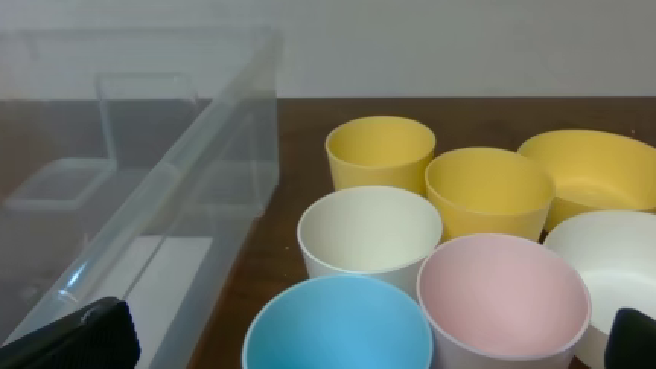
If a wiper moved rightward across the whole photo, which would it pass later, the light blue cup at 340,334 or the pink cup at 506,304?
the pink cup
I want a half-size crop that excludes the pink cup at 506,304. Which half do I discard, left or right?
right
